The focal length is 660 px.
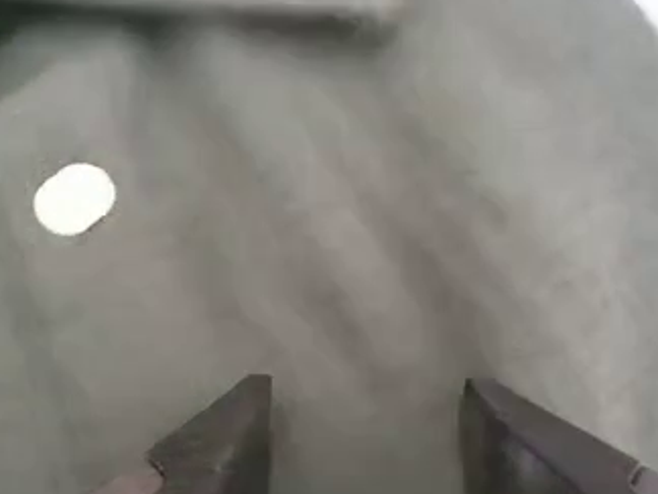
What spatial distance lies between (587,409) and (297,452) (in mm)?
47

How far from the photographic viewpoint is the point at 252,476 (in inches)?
3.24

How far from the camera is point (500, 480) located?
0.09 metres

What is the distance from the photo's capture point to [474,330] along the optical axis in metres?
0.11

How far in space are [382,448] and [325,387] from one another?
0.044 ft

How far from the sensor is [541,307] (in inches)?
4.29

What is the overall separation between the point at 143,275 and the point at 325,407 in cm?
3.7

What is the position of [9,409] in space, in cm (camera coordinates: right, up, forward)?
(-5.1, -2.6, 10.0)

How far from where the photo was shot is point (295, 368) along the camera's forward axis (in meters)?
0.11

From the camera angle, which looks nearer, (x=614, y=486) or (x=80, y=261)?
(x=614, y=486)

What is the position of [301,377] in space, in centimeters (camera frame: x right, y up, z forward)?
(-0.5, -2.1, 10.6)

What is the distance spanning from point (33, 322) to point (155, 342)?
2.0 cm

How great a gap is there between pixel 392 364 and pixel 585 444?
0.04m

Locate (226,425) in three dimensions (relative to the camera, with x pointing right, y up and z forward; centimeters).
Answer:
(-1.3, -2.3, 8.3)

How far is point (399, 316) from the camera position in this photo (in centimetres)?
10.9

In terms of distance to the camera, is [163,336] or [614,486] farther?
[163,336]

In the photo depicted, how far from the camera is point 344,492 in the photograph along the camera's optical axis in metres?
0.10

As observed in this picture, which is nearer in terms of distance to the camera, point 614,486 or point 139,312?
point 614,486

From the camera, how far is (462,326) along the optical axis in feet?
0.36

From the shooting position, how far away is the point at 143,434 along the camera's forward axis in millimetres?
100

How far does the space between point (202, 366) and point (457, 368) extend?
4.2 cm
